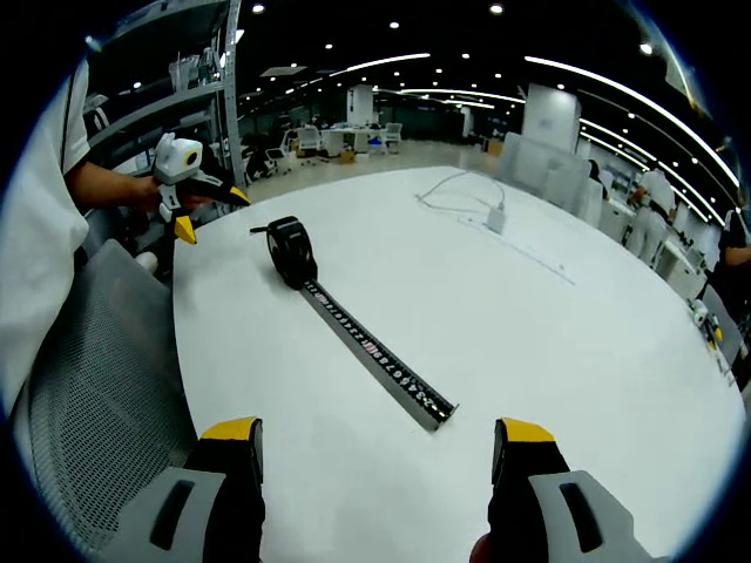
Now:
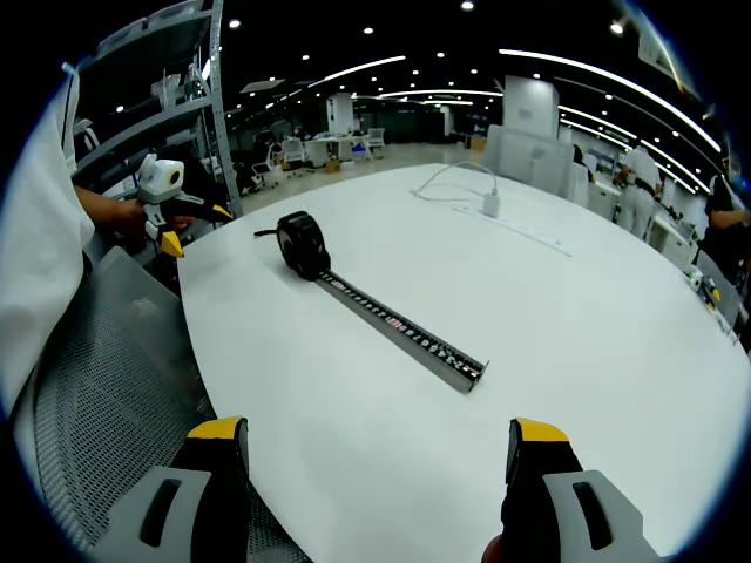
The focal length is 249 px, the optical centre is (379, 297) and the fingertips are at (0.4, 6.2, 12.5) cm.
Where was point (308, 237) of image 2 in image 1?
[294, 246]
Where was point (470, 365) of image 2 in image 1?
[439, 404]
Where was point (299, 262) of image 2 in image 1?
[286, 269]
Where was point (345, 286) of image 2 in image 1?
[328, 300]
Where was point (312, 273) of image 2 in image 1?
[298, 283]
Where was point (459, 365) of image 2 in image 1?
[428, 402]
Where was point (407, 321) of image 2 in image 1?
[383, 348]
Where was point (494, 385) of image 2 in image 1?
[463, 426]
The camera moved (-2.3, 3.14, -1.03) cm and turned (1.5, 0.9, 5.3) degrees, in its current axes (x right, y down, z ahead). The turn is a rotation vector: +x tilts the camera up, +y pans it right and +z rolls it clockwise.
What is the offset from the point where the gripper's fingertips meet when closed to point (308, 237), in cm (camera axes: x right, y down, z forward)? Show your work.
Match in image 1: (294, 246)
Lens distortion: small
Without the rotation = (294, 246) rotated by (-1.5, -0.9, -5.3) degrees = (286, 261)
Disparity in y = 261 − 237 = 24 px
Pixels from centre = 261 − 297 = -36 px
Depth = (focal length × move down − pixels from centre × move ahead) / disparity = (249 × 3.14 − (-36) × (-1.03)) / 24 = (781.86 − 37.08) / 24 = 744.78 / 24 = 31.0 cm
Right of the camera ≈ -9.3 cm
Down from the camera ≈ -7.9 cm
From the fingertips = (right, down, depth) − fingertips = (-9.3, -7.9, 31.0) − (0.4, 6.2, 12.5) = (-9.7, -14.1, 18.5) cm
If I closed now, would that point be between the fingertips? no
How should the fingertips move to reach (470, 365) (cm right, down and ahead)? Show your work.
Match in image 1: (439, 404)
Lens distortion: too large to triangulate
Estimated depth ≈ 20.2 cm
Right of the camera ≈ 8.0 cm
Down from the camera ≈ 5.9 cm
From the fingertips = (right, down, depth) − fingertips = (8.0, 5.9, 20.2) − (0.4, 6.2, 12.5) = (7.6, -0.3, 7.7) cm
If I closed now, would that point be between the fingertips? no
